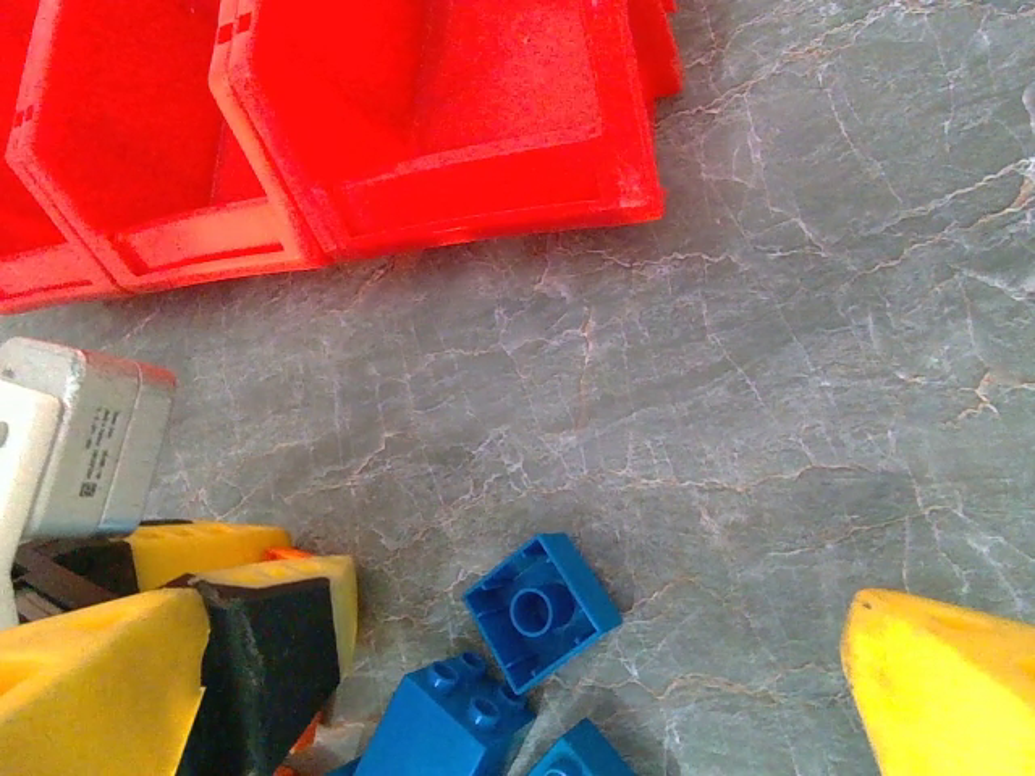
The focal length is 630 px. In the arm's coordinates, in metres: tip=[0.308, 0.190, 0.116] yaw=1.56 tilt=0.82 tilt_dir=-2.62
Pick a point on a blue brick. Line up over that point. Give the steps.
Blue brick: at (540, 607)
Spot straight below the gripper: (693, 577)
Gap right in the picture ≈ -0.041 m
Gap up in the picture ≈ -0.008 m
Picture right, in the arm's axes = (cos(yaw), sin(yaw)) = (cos(1.56), sin(1.56)) = (0.011, 1.000)
Picture up, in the arm's axes = (-sin(yaw), cos(yaw)) = (-1.000, 0.011)
Move = gap right × picture right + gap up × picture up = -0.041 × (0.011, 1.000) + (-0.008) × (-1.000, 0.011) = (0.008, -0.041) m
New position = tip + move = (0.308, 0.190) + (0.008, -0.041) = (0.316, 0.149) m
Length of the move = √(0.008² + (-0.041)²) = 0.042 m
Lined up to begin with (within 0.02 m)? 0.042 ≥ 0.02, so no
